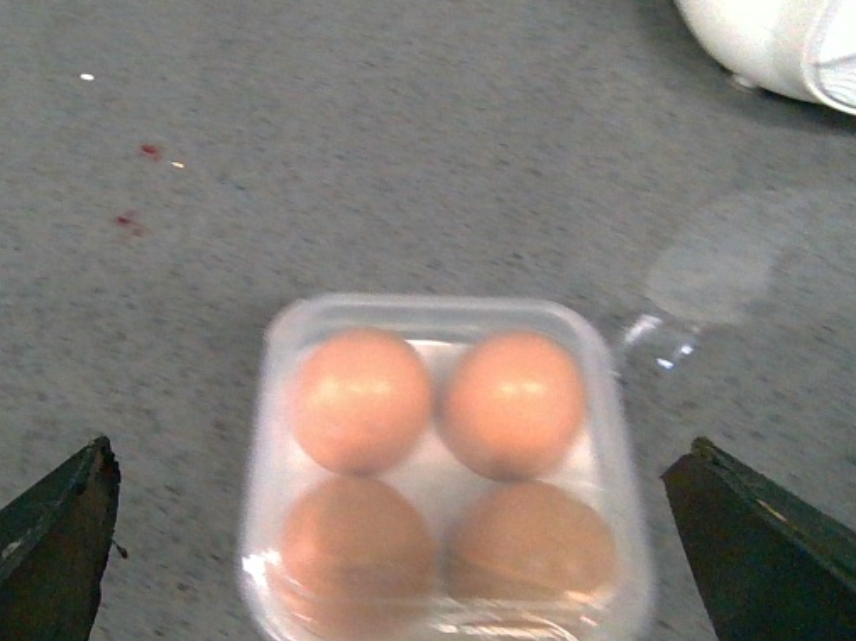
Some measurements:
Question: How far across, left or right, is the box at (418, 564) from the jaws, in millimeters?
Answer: right 12 mm

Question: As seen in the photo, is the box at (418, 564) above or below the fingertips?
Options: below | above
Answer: below

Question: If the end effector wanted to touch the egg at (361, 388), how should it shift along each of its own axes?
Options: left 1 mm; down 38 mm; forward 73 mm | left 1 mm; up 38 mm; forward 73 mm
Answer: left 1 mm; down 38 mm; forward 73 mm

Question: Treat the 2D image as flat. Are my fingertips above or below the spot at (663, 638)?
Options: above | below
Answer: above

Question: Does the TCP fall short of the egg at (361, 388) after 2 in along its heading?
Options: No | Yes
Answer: Yes

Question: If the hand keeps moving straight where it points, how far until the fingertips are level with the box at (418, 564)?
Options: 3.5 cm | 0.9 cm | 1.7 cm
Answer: 3.5 cm

